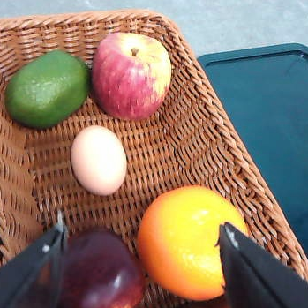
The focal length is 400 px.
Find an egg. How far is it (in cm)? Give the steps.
Position in the image: (99, 160)
Edges: (98, 125), (98, 194)
Apparent size = 194 - 125 = 69 px
True size ≈ 5.6 cm
Depth = focal length * true size / apparent size = 400 * 5.6 / 69 = 32.5 cm
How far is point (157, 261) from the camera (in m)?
0.263
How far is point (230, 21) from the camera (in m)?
0.518
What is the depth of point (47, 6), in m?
0.475
